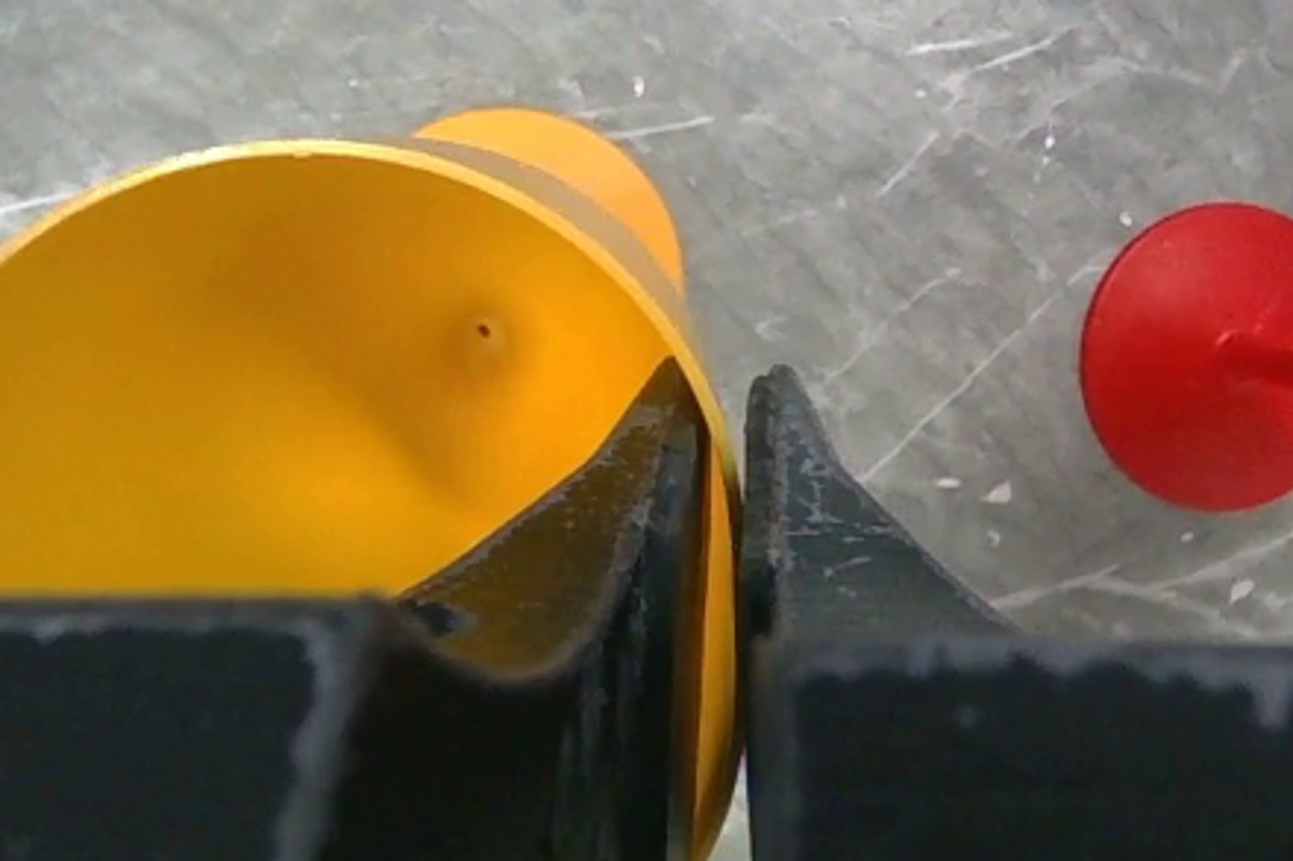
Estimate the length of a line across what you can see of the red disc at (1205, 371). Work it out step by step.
Physical size ≈ 7.3 cm
Edges: (1180, 505), (1237, 208)
Size in the image = sqrt((1237 - 1180)^2 + (505 - 208)^2) = 302 px
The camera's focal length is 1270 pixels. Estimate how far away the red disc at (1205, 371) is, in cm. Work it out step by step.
Depth = focal length * physical size / size in the image = 1270 * 7.3 / 302 = 30.7 cm
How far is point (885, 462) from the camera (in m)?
0.292
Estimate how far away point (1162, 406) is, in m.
0.301
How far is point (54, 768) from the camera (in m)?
0.032
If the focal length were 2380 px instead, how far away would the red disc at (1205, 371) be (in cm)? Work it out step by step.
Depth = focal length * physical size / size in the image = 2380 * 7.3 / 302 = 57.5 cm
